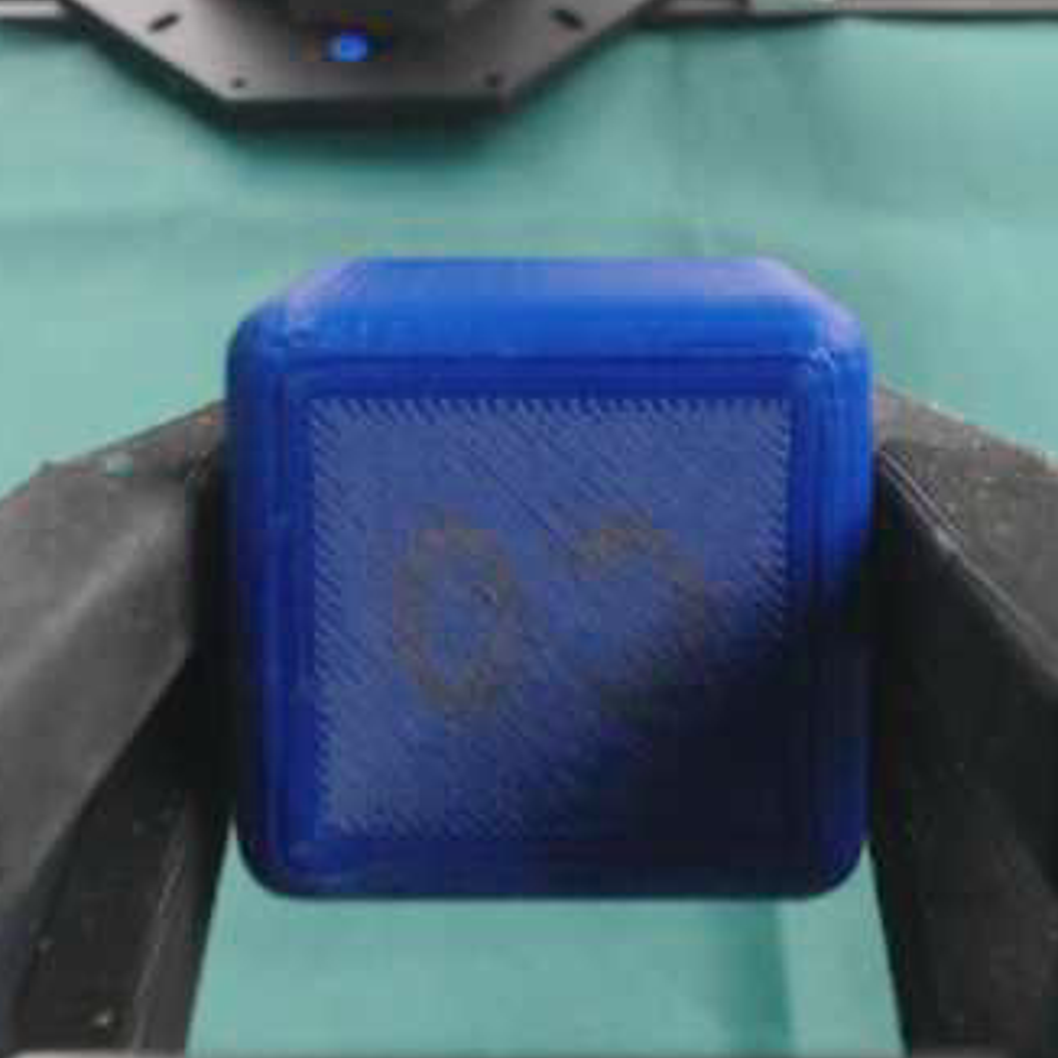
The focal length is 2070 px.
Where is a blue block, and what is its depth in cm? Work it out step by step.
Pixel: (553, 501)
Edges: (235, 577), (855, 577)
Size in pixels = 855 - 235 = 620 px
Actual size ≈ 4.2 cm
Distance from the camera = focal length × actual size / size in pixels = 2070 × 4.2 / 620 = 14.0 cm
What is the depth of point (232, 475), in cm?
14.0
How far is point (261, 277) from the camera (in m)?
0.598
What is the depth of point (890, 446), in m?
0.147
